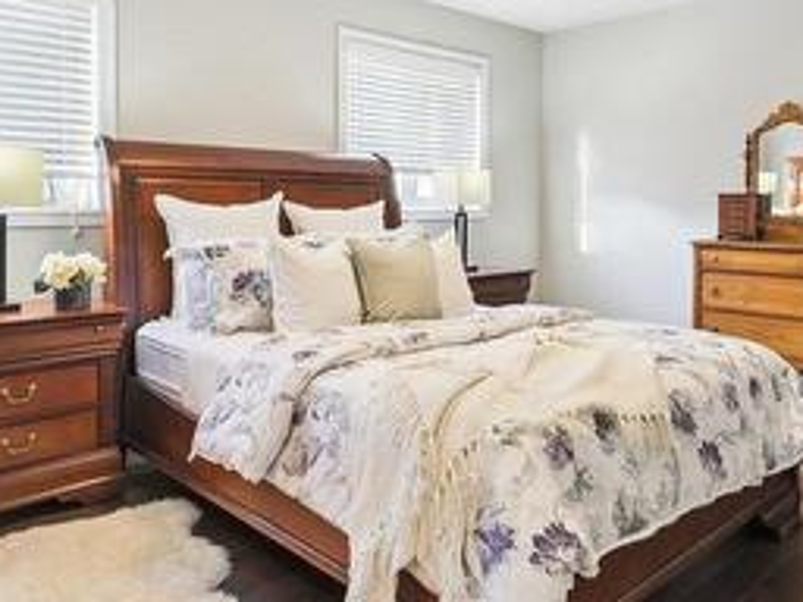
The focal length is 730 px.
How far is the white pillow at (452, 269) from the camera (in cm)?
314.6
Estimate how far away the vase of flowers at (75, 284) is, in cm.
278.5
